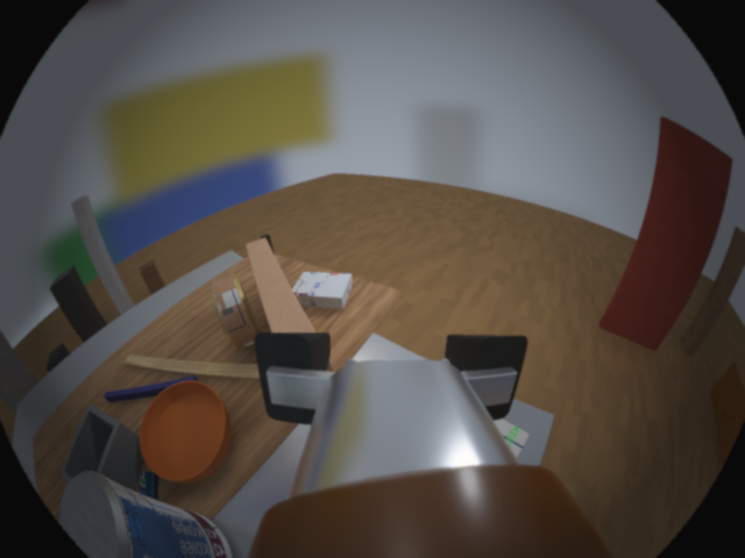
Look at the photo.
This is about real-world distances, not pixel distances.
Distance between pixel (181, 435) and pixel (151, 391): 0.078 meters
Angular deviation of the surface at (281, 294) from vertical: 90 degrees
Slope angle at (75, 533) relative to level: 0 degrees
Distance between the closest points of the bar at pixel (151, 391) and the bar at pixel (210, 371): 0.006 meters
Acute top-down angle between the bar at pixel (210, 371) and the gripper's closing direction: 5 degrees
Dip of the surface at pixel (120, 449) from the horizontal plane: 90 degrees
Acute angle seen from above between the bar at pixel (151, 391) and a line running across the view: 22 degrees
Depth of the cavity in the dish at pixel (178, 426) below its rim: 0.018 meters
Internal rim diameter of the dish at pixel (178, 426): 0.107 meters
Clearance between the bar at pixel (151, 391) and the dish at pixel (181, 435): 0.006 meters
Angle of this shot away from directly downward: 56 degrees
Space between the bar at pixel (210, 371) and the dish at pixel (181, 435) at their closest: 0.020 meters
